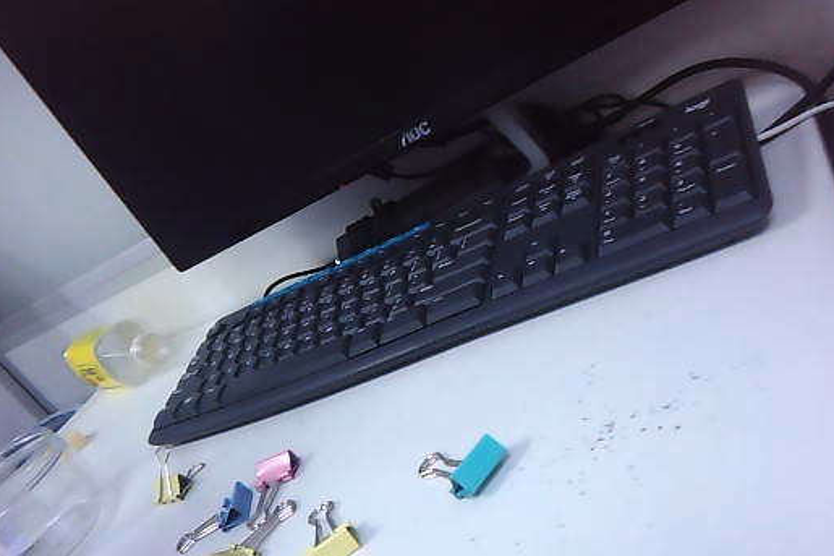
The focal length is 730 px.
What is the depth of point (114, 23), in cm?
51.4
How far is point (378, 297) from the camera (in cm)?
48.0
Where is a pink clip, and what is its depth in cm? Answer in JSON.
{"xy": [274, 470], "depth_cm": 40.9}
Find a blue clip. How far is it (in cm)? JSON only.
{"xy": [235, 511], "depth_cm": 40.1}
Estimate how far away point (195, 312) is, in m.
0.814
